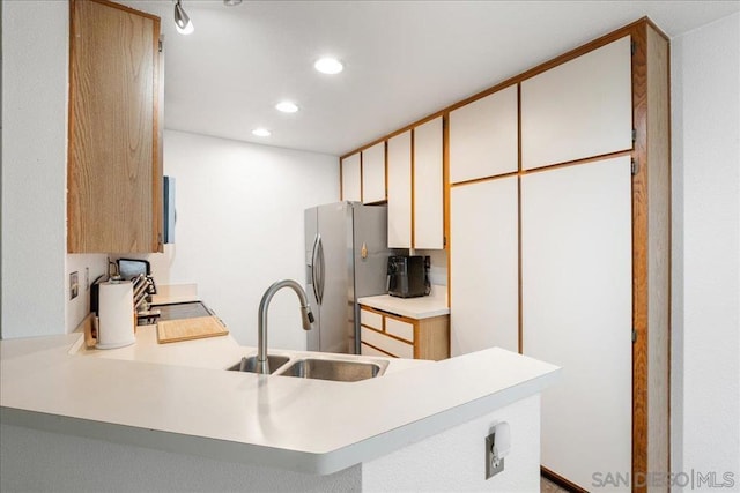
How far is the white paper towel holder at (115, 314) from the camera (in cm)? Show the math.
Endpoints: (116, 280), (114, 349)
True span ≈ 28.9 cm
Apparent span = sqrt((116 - 114)^2 + (349 - 280)^2) = 69 px
Focal length ≈ 360 px
Depth = focal length * true span / apparent span = 360 * 28.9 / 69 = 150.8 cm
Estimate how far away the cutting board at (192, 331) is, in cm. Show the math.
Endpoints: (156, 334), (225, 325)
True span ≈ 35.1 cm
Apparent span = sqrt((225 - 156)^2 + (334 - 325)^2) = 70 px
Depth = focal length * true span / apparent span = 360 * 35.1 / 70 = 180.5 cm
